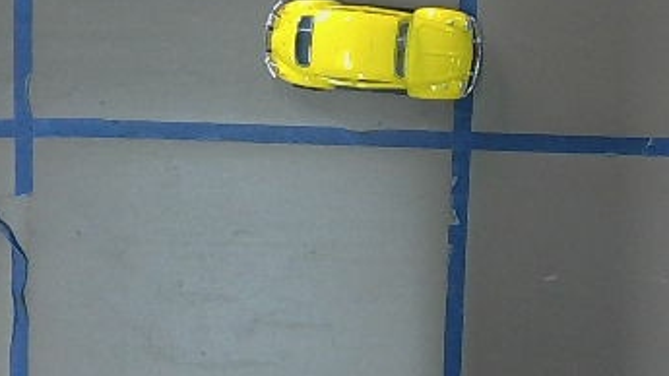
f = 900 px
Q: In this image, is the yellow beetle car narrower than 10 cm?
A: yes
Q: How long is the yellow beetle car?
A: Somewhere around 11.1 cm.
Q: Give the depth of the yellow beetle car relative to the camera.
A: About 44.8 cm.
